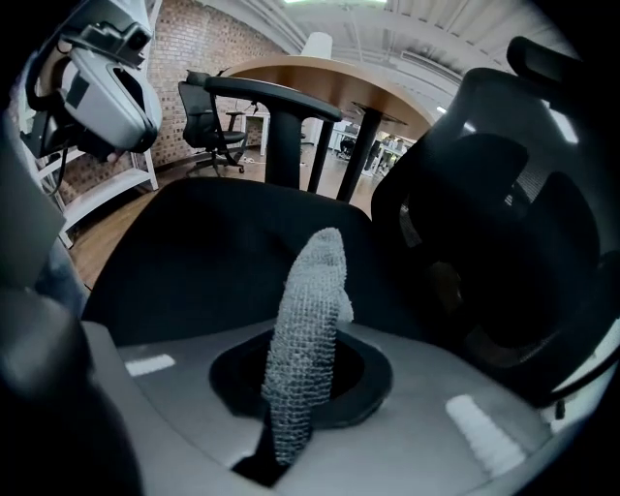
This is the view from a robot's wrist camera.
the seat @ (204, 241) distance from lens: 14.6 centimeters.
distance from camera to the spot at (318, 312): 7.2 centimeters.
the spot at (384, 312) z distance from camera: 15.0 centimeters.
